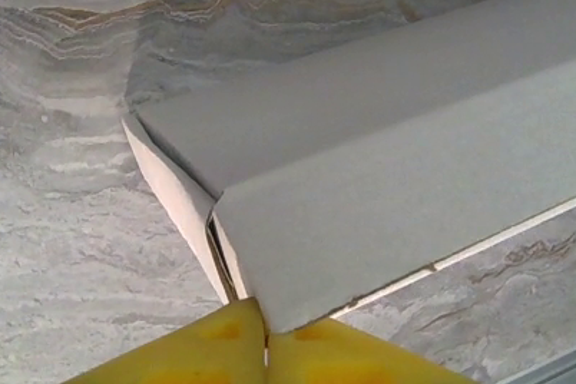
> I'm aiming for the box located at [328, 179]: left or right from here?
right
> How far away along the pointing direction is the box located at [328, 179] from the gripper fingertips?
about 1.5 centimeters
